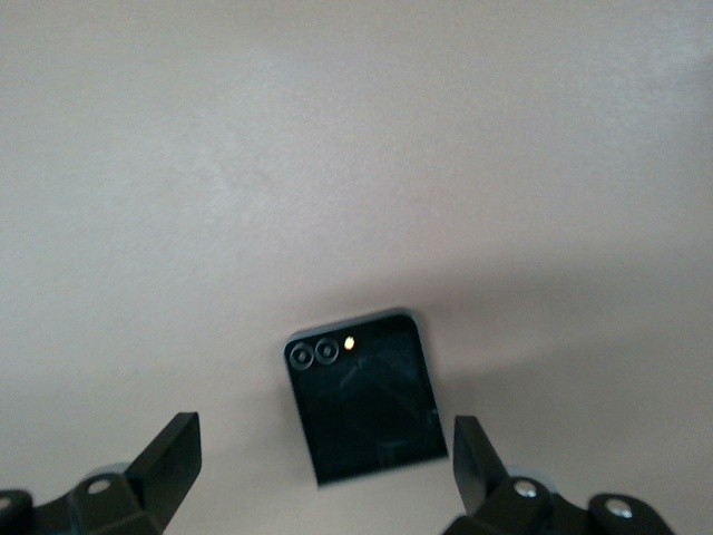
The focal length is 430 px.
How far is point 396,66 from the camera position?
0.23m

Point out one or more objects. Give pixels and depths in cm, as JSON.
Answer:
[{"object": "small squarish black phone", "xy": [365, 396], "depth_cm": 23.5}]

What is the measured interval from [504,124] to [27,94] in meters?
0.26

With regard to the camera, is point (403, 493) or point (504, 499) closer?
point (504, 499)

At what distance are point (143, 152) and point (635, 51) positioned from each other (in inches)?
10.53

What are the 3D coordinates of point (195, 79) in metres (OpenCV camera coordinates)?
(-0.088, -0.102, 0.230)

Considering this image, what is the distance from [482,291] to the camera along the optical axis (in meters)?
0.23

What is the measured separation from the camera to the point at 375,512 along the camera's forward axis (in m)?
0.24

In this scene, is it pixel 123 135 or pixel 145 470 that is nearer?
pixel 145 470

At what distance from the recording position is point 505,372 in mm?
237

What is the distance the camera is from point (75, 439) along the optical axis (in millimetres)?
246

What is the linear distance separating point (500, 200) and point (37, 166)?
25.4 cm

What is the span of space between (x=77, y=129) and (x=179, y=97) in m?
0.06

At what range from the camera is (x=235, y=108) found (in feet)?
0.76

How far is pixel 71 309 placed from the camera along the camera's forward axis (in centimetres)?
24.1

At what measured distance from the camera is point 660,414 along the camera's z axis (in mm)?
236

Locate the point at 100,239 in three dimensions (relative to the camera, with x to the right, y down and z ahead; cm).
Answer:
(-14.3, -1.7, 23.7)
